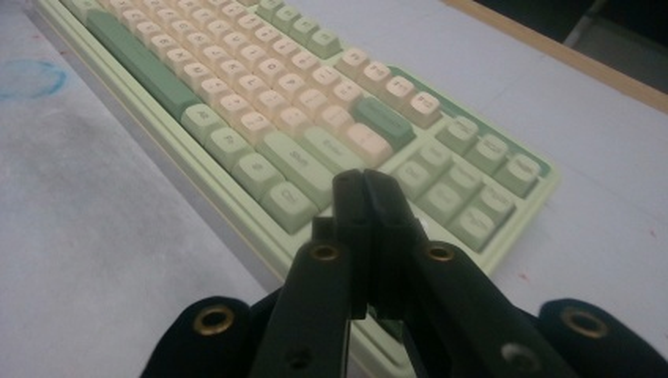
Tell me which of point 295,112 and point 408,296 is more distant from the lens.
point 295,112
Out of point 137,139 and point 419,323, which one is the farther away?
point 137,139
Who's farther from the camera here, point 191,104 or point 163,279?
point 191,104
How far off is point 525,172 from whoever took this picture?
approx. 17.4 cm
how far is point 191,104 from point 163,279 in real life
approx. 9.4 cm
